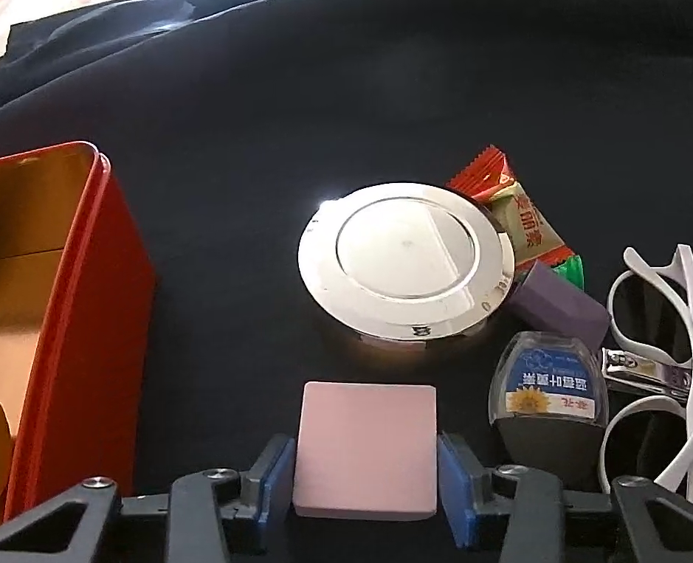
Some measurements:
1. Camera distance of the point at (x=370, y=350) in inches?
7 inches.
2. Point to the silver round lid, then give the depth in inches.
(x=409, y=274), 7 inches
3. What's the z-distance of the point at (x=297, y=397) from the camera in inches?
7 inches.
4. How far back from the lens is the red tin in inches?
6 inches.
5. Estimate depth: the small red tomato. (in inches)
Not in this picture.
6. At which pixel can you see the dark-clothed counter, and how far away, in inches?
(x=519, y=104), 11 inches
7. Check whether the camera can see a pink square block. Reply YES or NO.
YES.
